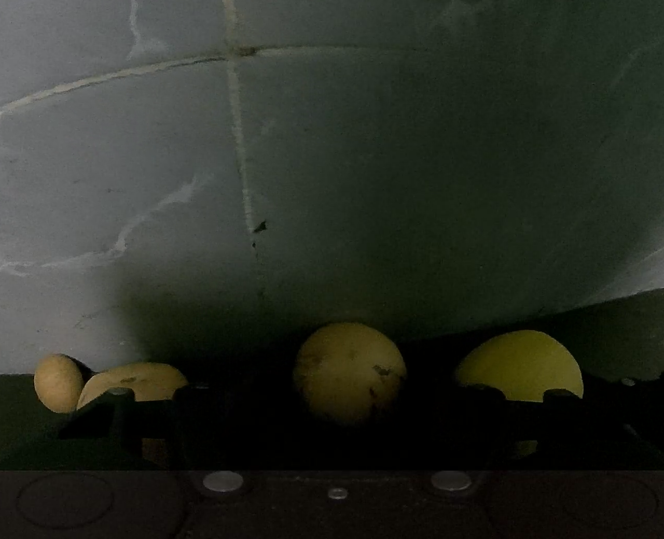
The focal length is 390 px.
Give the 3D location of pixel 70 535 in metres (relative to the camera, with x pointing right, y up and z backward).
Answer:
(-0.040, -0.041, -0.038)

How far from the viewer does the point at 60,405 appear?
0.140 metres

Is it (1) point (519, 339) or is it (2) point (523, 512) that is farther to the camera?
(1) point (519, 339)

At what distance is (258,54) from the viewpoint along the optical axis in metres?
0.080

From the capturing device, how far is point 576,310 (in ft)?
0.705

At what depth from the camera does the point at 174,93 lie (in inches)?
3.30

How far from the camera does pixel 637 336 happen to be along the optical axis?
0.669 ft

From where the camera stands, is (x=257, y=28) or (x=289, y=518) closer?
(x=289, y=518)

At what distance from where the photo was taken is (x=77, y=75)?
7.1cm

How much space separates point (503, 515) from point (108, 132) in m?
0.123

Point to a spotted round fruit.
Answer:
(349, 373)

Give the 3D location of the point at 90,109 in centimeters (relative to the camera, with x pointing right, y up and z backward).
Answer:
(-6.3, 4.1, -7.9)

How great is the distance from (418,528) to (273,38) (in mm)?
101

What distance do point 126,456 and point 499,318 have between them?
0.195m

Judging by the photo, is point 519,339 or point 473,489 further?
point 519,339

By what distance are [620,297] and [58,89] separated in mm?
320

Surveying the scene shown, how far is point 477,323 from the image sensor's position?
200 millimetres

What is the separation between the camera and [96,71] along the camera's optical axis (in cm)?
7.2
